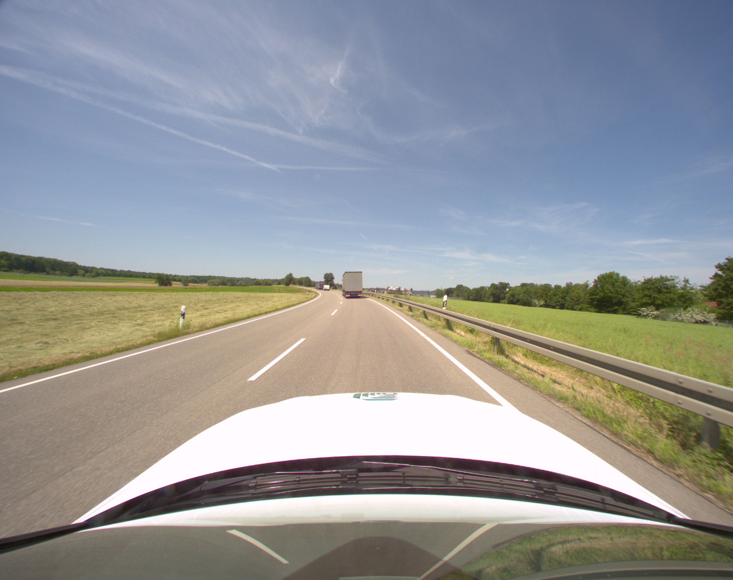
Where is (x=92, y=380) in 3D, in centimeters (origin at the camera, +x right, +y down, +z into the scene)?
(-497, 161, 489)

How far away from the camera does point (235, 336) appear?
9.61m

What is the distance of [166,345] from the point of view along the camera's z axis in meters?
7.99

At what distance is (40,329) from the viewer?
14.8 m

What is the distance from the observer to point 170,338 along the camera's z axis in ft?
29.8

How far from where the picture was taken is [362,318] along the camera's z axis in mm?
14194

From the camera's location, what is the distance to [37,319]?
1790 centimetres

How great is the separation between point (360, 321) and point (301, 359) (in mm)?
6748

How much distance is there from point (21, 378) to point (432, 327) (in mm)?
10556

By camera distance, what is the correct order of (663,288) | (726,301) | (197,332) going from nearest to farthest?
(197,332) → (726,301) → (663,288)

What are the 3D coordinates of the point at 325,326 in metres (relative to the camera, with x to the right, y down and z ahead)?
(-1.92, 1.57, 11.44)

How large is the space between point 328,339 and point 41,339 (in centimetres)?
1495

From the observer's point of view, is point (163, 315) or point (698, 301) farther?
point (698, 301)

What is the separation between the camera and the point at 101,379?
497 centimetres

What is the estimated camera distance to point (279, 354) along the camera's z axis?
6.78 m

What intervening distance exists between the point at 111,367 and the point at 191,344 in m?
2.31

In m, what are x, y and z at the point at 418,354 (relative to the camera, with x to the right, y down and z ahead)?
(1.09, 1.51, 6.33)

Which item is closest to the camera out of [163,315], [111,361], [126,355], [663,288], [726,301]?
[111,361]

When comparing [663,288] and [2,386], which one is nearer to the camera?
[2,386]

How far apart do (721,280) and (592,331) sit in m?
51.5

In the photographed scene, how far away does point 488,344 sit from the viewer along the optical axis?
6531 millimetres

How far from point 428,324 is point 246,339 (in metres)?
6.69

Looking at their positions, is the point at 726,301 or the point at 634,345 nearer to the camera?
the point at 634,345
